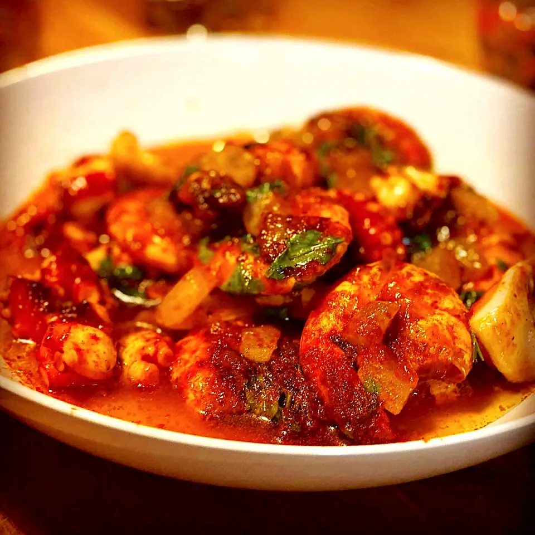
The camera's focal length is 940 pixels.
- How long is the chopped parsley seen at (304,252), measured along its longest visible side? Say it as you would aloud.
- Twenty-two millimetres
- Do you know how wide the cooked prawn seen at (384,344) is? Say it as you would aloud.
- Forty-five millimetres
- What's the chopped onion piece seen at (259,343)'s width? Say it as you would aloud.
- Eleven millimetres
